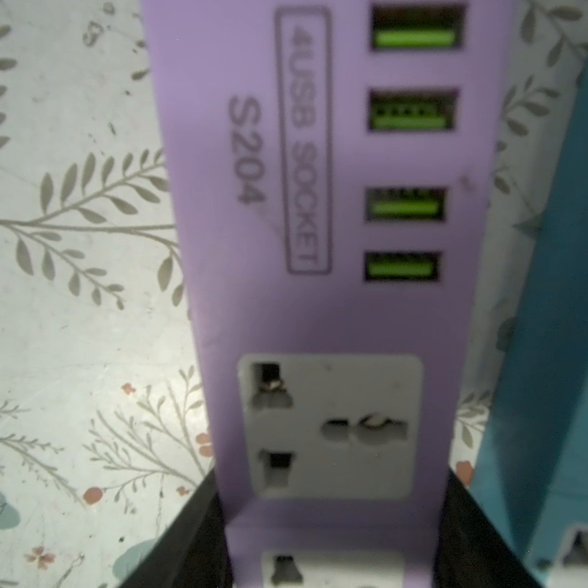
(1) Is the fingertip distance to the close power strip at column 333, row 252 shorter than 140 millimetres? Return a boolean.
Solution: true
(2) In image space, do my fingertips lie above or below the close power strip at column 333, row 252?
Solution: below
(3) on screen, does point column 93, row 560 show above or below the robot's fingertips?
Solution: below
